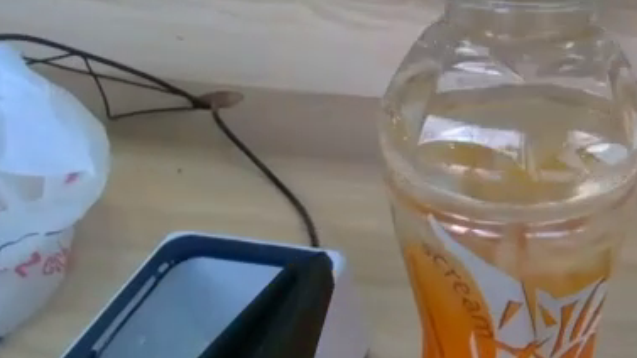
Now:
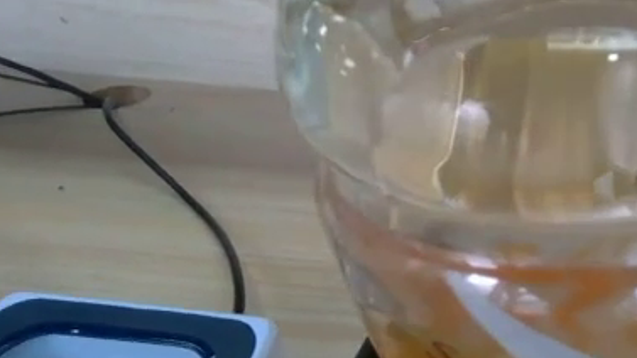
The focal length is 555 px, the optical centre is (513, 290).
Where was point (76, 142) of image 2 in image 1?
[189, 136]
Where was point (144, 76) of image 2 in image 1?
[237, 82]
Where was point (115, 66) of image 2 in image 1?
[215, 74]
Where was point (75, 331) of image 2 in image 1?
[216, 255]
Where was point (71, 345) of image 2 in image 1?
[214, 264]
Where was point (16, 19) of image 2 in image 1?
[144, 38]
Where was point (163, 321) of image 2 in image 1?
[271, 250]
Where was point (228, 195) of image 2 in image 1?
[305, 177]
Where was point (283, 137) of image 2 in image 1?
[347, 132]
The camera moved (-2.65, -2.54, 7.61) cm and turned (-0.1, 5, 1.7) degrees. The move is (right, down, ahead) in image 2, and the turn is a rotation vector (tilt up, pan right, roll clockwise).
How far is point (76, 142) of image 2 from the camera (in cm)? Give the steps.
In image 1: (189, 136)
Lens distortion: small
Corrected for the turn = (189, 136) rotated by (0.1, -5, -1.7) degrees = (115, 137)
Shift in x = 115 - 76 = 39 px
Pixels from centre = 115 - 513 = -398 px
Depth = (focal length * move right - pixels from centre * move ahead) / shift = (555 * (-2.65) - (-398) * 7.61) / 39 = (-1470.75 - (-3028.78)) / 39 = 1558.03 / 39 = 39.9 cm
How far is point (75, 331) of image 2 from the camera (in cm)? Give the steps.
In image 1: (216, 255)
Lens distortion: too large to triangulate
Depth ~ 17.2 cm
